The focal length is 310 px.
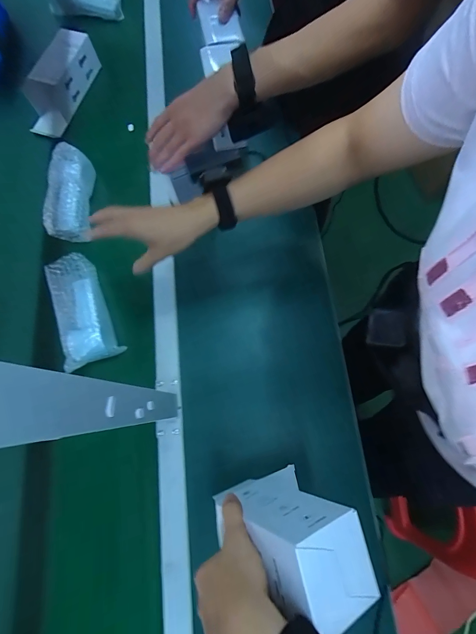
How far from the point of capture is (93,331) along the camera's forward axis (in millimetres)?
520

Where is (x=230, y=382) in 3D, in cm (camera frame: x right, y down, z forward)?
(-1.6, 13.6, 64.7)

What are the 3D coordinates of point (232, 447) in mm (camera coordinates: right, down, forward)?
(-11, 253, 599)

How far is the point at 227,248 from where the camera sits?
1.964 feet

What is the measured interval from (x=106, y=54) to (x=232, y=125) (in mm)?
653

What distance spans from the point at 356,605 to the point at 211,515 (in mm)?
329

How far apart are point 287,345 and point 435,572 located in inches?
41.78

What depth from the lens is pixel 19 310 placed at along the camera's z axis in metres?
0.63

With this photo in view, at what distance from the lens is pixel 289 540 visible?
253 mm

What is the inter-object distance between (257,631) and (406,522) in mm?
1109

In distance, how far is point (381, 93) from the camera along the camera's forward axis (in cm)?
32.8

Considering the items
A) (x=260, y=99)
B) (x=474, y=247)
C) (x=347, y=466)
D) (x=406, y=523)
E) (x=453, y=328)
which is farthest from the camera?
(x=406, y=523)

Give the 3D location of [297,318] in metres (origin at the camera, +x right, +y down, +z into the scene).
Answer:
(0.126, 0.004, 0.648)

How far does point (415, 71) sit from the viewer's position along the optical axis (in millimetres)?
265

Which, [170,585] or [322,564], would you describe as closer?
[322,564]

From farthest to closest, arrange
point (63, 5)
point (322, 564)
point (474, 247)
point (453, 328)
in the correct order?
point (63, 5)
point (322, 564)
point (453, 328)
point (474, 247)

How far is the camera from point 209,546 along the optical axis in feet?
1.67

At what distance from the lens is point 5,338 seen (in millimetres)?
613

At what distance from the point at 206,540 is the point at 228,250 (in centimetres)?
51.0

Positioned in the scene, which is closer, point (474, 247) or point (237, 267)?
point (474, 247)

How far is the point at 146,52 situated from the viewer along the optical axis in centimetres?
90.5

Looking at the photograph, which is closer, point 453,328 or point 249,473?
point 453,328

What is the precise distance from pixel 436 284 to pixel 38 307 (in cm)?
71.2
